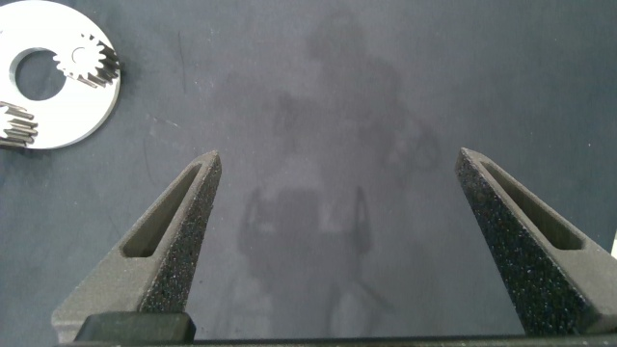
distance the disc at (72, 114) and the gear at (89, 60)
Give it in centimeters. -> 5.3
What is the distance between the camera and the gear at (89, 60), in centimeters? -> 28.9
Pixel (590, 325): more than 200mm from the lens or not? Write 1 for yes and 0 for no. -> 0
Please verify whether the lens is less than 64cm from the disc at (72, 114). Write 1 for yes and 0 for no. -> 1
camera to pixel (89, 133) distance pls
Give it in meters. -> 0.294
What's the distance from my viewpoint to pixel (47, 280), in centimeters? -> 29.1
